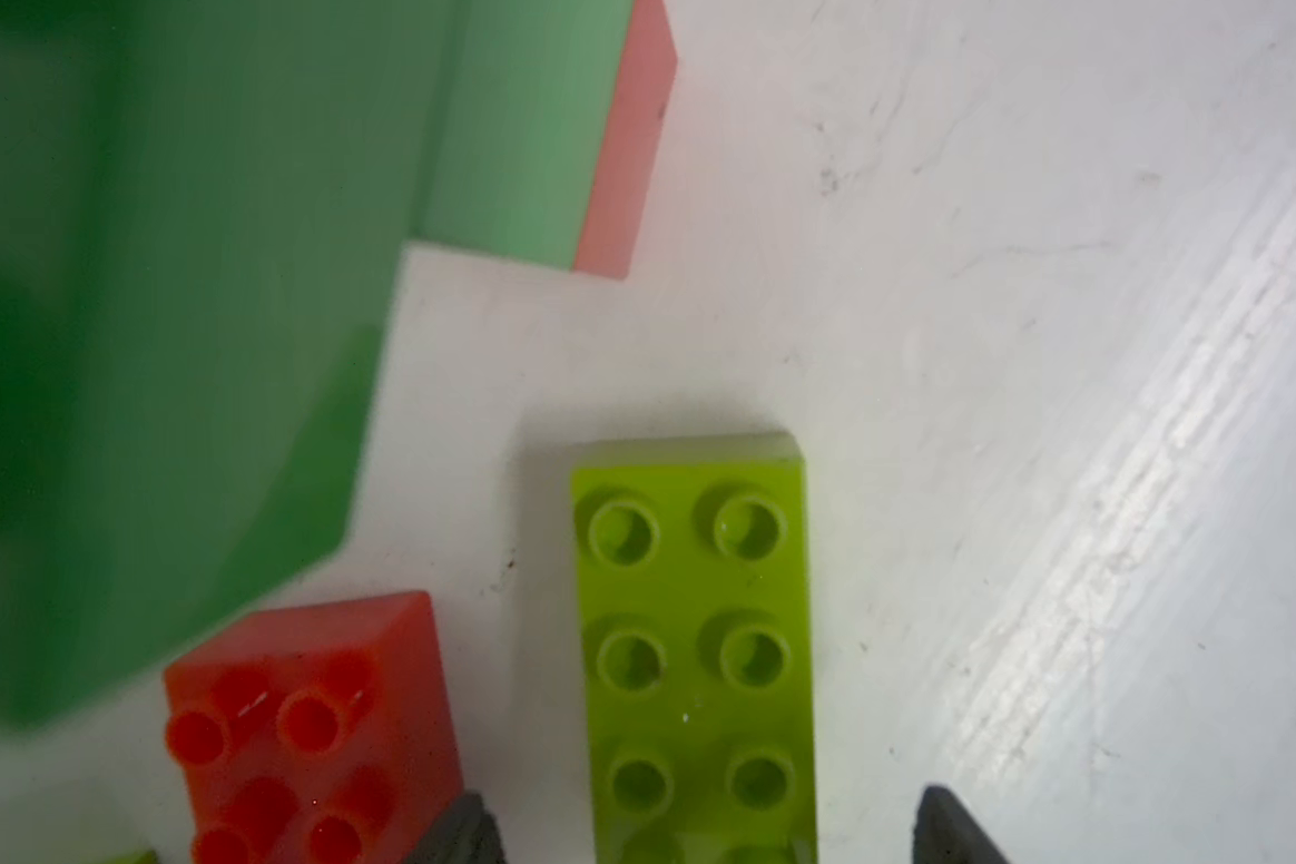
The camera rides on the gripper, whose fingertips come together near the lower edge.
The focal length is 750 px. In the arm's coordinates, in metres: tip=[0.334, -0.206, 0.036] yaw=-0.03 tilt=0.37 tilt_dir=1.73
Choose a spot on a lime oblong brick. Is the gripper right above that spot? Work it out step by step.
Lime oblong brick: at (696, 683)
Going straight down, the gripper lands at: (715, 793)
Error right in the picture ≈ -0.002 m
Error up in the picture ≈ 0.015 m
Picture right, in the arm's axes = (cos(yaw), sin(yaw)) = (cos(-0.03), sin(-0.03)) = (1.000, -0.030)
Picture up, in the arm's axes = (-sin(yaw), cos(yaw)) = (0.030, 1.000)
Move = error right × picture right + error up × picture up = -0.002 × (1.000, -0.030) + 0.015 × (0.030, 1.000) = (-0.002, 0.015) m
New position = tip + move = (0.334, -0.206) + (-0.002, 0.015) = (0.332, -0.191) m
Length of the move = √((-0.002)² + 0.015²) = 0.015 m
Lined up (within 0.02 m)? 0.015 < 0.02, so yes
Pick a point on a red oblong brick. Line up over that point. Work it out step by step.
Red oblong brick: at (312, 763)
Going straight down, the gripper lands at: (715, 793)
Error right in the picture ≈ -0.058 m
Error up in the picture ≈ 0.000 m
Picture right, in the arm's axes = (cos(yaw), sin(yaw)) = (cos(-0.03), sin(-0.03)) = (1.000, -0.030)
Picture up, in the arm's axes = (-sin(yaw), cos(yaw)) = (0.030, 1.000)
Move = error right × picture right + error up × picture up = -0.058 × (1.000, -0.030) + 0.000 × (0.030, 1.000) = (-0.058, 0.002) m
New position = tip + move = (0.334, -0.206) + (-0.058, 0.002) = (0.276, -0.204) m
Length of the move = √((-0.058)² + 0.002²) = 0.058 m
Lined up before the move (within 0.02 m)? 0.058 ≥ 0.02, so no
